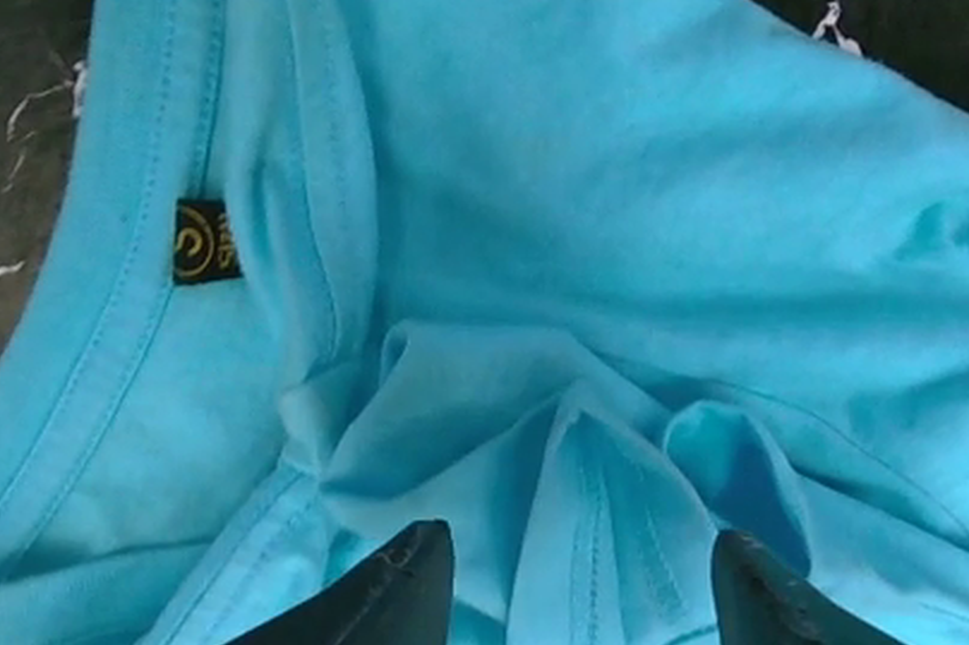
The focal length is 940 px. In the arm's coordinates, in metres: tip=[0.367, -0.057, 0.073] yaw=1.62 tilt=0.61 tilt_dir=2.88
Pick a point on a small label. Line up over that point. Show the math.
Small label: at (202, 233)
Spot straight below the gripper: (560, 512)
Offset right in the image ≈ -0.062 m
Offset up in the image ≈ 0.047 m
Image right, in the arm's axes = (cos(yaw), sin(yaw)) = (cos(1.62), sin(1.62)) = (-0.049, 0.999)
Image up, in the arm's axes = (-sin(yaw), cos(yaw)) = (-0.999, -0.049)
Move = offset right × image right + offset up × image up = -0.062 × (-0.049, 0.999) + 0.047 × (-0.999, -0.049) = (-0.044, -0.064) m
Target = tip + move = (0.367, -0.057) + (-0.044, -0.064) = (0.323, -0.121) m
Length of the move = √((-0.044)² + (-0.064)²) = 0.078 m
Already lined up (within 0.02 m)? 0.078 ≥ 0.02, so no
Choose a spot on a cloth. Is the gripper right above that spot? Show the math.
Cloth: at (624, 269)
Spot straight below the gripper: (560, 512)
Offset right in the image ≈ 0.019 m
Offset up in the image ≈ 0.039 m
Image right, in the arm's axes = (cos(yaw), sin(yaw)) = (cos(1.62), sin(1.62)) = (-0.049, 0.999)
Image up, in the arm's axes = (-sin(yaw), cos(yaw)) = (-0.999, -0.049)
Move = offset right × image right + offset up × image up = 0.019 × (-0.049, 0.999) + 0.039 × (-0.999, -0.049) = (-0.040, 0.017) m
Target = tip + move = (0.367, -0.057) + (-0.040, 0.017) = (0.327, -0.040) m
Length of the move = √((-0.040)² + 0.017²) = 0.043 m
Lined up (within 0.02 m)? 0.043 ≥ 0.02, so no
